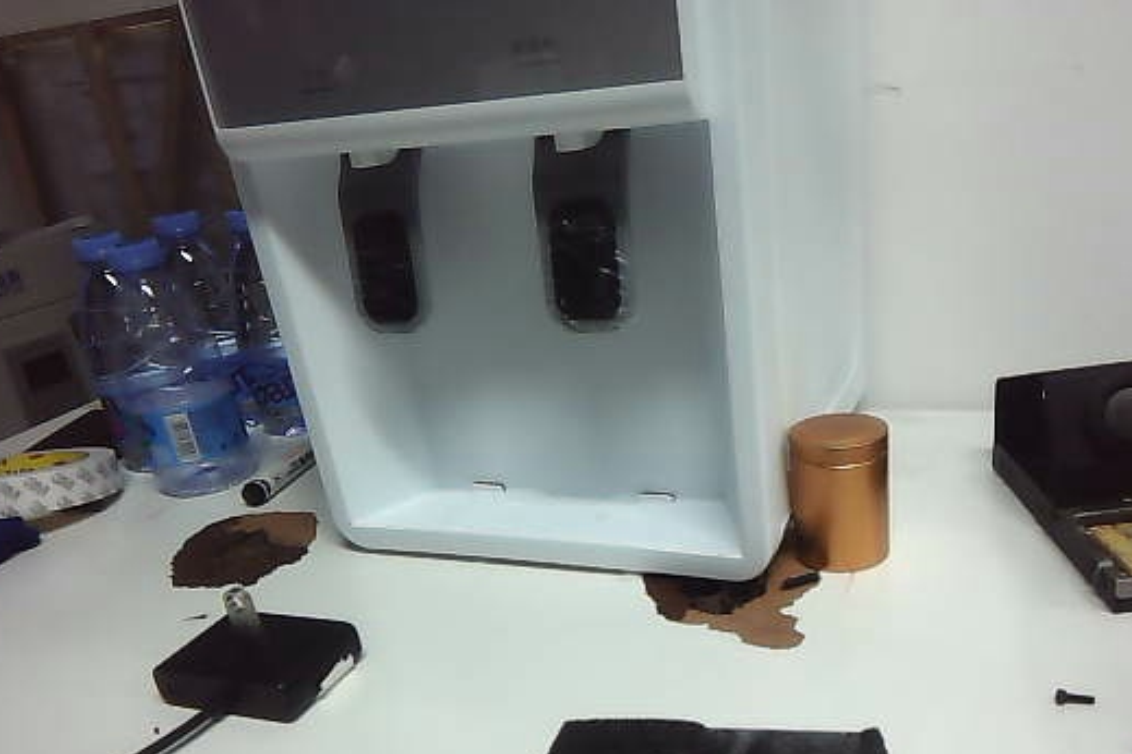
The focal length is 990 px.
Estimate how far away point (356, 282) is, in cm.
46.7
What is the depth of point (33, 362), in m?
1.599
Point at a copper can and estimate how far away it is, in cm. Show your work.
Pixel: (836, 469)
Opposite edges: (836, 414), (840, 569)
Size in pixels = sqrt((840 - 836)^2 + (569 - 414)^2) = 155 px
True size ≈ 7.4 cm
Depth = focal length * true size / size in pixels = 990 * 7.4 / 155 = 47.3 cm
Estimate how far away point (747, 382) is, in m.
0.424
